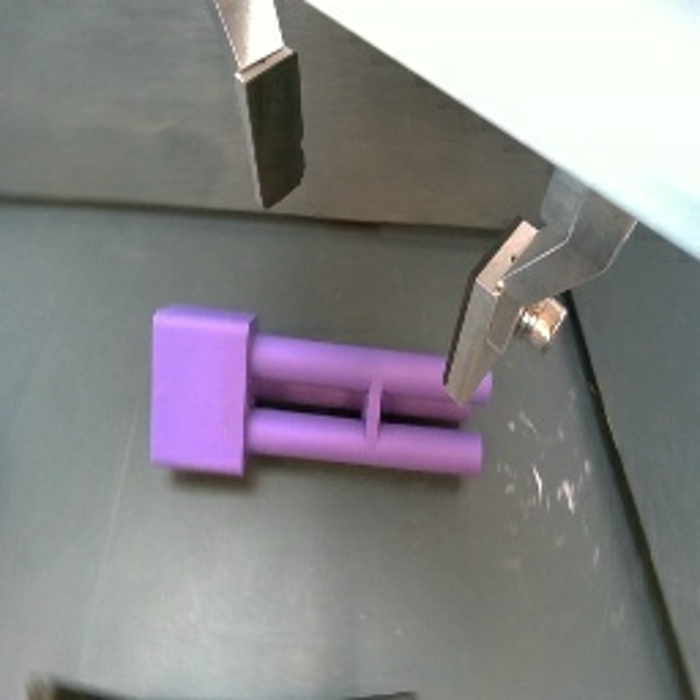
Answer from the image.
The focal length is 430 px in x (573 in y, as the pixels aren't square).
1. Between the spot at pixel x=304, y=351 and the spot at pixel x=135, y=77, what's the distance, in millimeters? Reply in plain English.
The spot at pixel x=135, y=77 lies at a distance from the spot at pixel x=304, y=351 of about 183 millimeters.
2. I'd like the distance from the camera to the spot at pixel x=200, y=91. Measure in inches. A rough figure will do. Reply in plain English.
The spot at pixel x=200, y=91 has a depth from the camera of 10 inches.
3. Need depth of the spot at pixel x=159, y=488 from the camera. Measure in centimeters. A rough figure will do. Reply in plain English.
The depth of the spot at pixel x=159, y=488 is 20 centimeters.
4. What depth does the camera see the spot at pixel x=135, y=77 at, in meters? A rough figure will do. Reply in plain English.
Looking through the camera, the spot at pixel x=135, y=77 is about 0.26 meters away.
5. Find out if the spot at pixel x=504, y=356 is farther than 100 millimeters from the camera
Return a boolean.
true
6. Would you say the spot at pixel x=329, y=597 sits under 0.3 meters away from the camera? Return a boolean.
true
